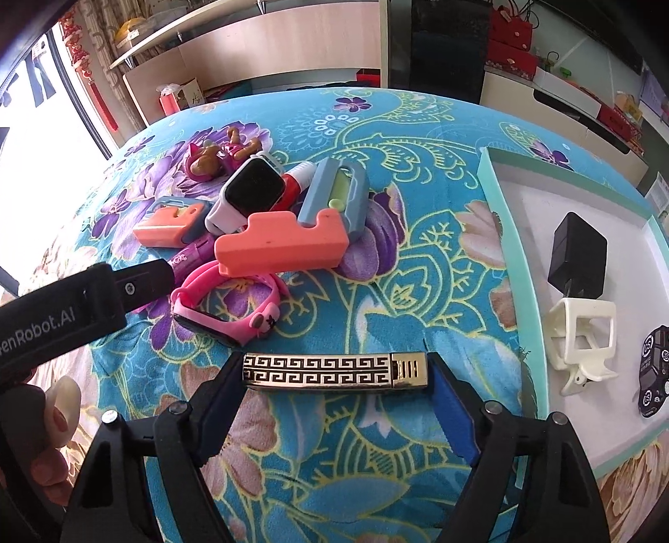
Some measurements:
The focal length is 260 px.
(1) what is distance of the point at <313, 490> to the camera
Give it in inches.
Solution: The camera is separated from the point at <313, 490> by 3.3 inches.
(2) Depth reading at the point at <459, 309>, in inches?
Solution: From the viewpoint of this photo, the point at <459, 309> is 5.0 inches away.
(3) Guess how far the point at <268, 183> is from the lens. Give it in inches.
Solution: The range from the camera to the point at <268, 183> is 6.0 inches.
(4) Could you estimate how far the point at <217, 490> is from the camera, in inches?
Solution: The range from the camera to the point at <217, 490> is 3.3 inches.
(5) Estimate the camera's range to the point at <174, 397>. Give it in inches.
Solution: The depth of the point at <174, 397> is 4.4 inches.
